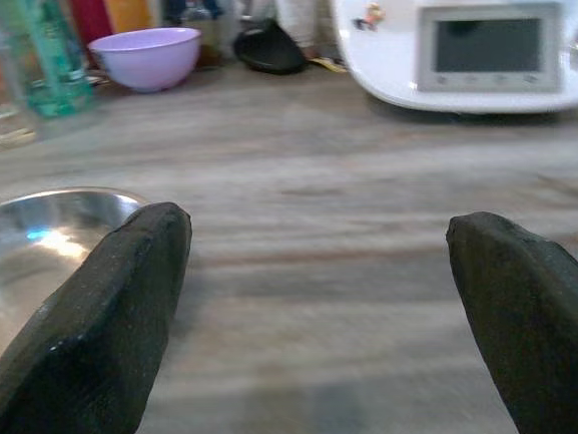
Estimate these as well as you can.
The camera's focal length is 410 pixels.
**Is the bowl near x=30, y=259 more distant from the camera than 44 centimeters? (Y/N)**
N

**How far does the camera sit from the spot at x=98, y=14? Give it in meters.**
Estimated at 0.546 meters.

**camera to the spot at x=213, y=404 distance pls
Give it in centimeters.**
Estimated at 15.7 centimeters.

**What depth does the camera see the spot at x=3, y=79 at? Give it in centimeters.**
It's roughly 37.7 centimeters from the lens.

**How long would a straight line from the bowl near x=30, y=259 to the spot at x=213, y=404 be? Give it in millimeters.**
About 140 millimeters.

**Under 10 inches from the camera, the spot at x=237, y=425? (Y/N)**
Y

